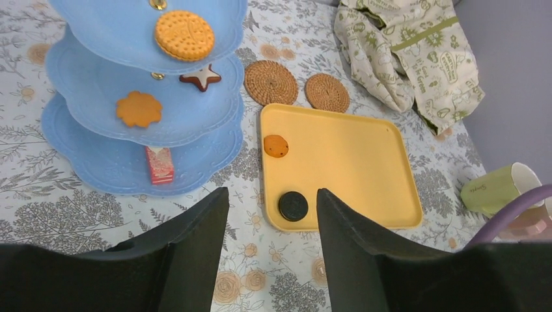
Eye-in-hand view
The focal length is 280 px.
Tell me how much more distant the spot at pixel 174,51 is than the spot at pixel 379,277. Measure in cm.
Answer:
16.1 cm.
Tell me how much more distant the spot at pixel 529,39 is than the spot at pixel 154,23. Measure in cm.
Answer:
39.4 cm.
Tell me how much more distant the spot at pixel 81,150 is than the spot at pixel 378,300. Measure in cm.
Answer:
28.7 cm.
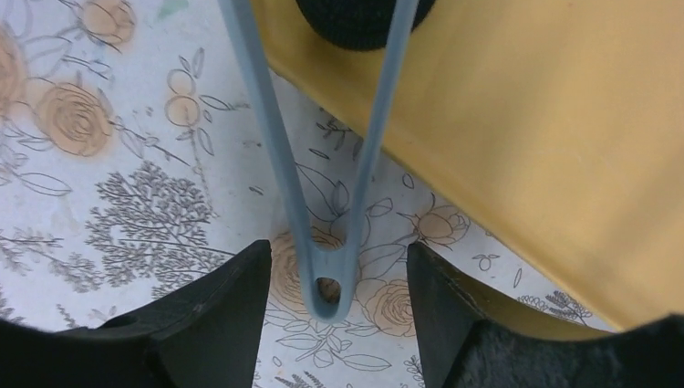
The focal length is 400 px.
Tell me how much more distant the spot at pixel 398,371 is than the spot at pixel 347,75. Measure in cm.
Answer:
3.5 cm.
